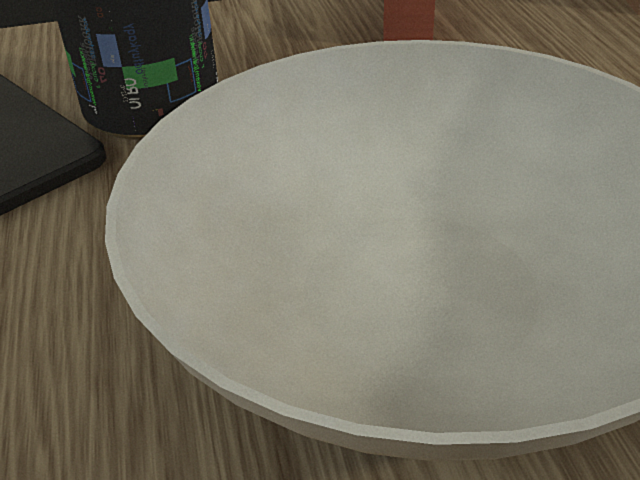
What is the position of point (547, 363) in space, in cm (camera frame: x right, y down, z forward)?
(7.0, 3.8, 24.0)

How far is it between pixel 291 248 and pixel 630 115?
0.131 m

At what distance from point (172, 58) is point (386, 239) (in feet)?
0.411

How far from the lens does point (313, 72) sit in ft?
1.018

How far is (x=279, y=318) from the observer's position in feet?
0.850

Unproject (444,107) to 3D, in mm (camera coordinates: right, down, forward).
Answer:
(50, -54, 316)

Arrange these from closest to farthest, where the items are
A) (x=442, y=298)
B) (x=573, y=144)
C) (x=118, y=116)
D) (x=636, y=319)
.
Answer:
(x=636, y=319) → (x=442, y=298) → (x=573, y=144) → (x=118, y=116)

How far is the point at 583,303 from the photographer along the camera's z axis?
0.258 m

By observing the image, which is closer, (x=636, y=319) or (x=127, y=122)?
(x=636, y=319)

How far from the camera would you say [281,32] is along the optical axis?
44.1 centimetres

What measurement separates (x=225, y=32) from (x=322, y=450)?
0.943 feet

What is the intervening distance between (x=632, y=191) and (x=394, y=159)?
0.091 metres

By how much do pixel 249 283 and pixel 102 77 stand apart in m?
0.128

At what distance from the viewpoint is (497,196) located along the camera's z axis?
30.2 centimetres

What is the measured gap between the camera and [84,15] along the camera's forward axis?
12.54 inches

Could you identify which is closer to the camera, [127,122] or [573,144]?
[573,144]

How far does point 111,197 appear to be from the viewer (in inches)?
9.41

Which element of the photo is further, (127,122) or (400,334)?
(127,122)

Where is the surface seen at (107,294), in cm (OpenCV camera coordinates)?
(-7.6, 1.9, 27.9)

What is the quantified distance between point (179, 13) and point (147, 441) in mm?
182

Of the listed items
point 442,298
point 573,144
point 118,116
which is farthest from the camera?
point 118,116

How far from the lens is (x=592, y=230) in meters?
0.277

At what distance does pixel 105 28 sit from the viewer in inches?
12.59
